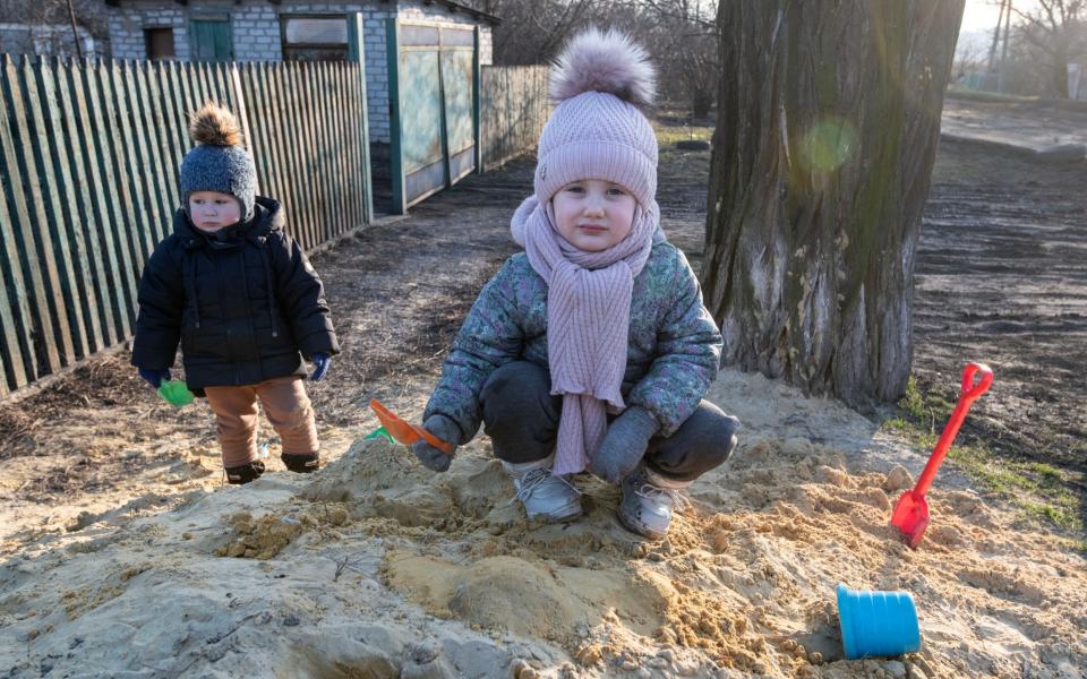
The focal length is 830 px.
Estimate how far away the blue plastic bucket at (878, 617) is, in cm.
218.6
